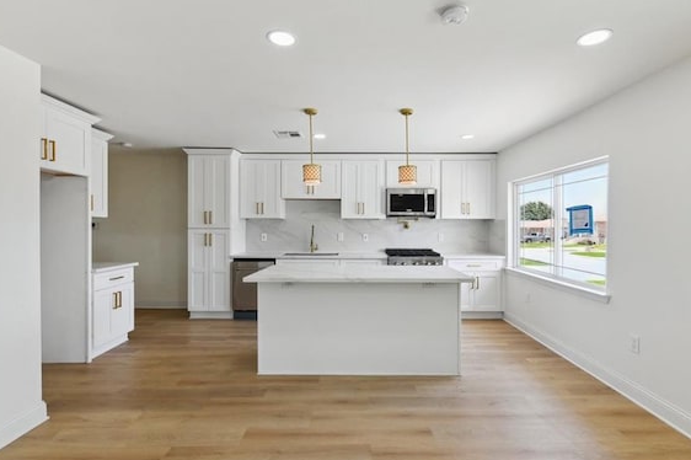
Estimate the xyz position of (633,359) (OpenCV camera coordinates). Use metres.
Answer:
(2.09, 0.94, 2.46)

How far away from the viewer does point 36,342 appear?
229 centimetres

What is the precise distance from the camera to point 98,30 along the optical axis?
1.92 meters

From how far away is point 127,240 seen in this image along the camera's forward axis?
5.46 meters

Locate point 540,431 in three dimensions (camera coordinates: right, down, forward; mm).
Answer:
(1196, 1228, 2108)

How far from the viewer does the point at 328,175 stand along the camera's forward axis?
5.03 metres

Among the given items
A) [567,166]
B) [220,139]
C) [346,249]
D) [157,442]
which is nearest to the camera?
[157,442]

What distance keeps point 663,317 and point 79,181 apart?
469cm

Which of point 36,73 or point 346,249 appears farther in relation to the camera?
point 346,249

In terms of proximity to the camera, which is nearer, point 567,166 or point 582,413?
point 582,413

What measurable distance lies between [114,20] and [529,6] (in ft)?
6.71

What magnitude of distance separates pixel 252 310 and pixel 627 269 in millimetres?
4061

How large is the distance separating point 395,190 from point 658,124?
304 cm

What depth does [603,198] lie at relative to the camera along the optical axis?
295 cm

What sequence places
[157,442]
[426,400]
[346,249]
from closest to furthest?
[157,442] < [426,400] < [346,249]

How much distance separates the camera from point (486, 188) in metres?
4.99

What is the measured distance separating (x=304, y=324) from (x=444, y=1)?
2.47m

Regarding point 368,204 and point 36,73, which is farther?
point 368,204

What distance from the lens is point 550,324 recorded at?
3.55m

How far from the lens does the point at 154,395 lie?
8.77 ft

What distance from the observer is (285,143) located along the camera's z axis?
445 centimetres

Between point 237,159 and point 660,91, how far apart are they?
453 cm

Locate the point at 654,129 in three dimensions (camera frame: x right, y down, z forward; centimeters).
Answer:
(209, -68, 229)
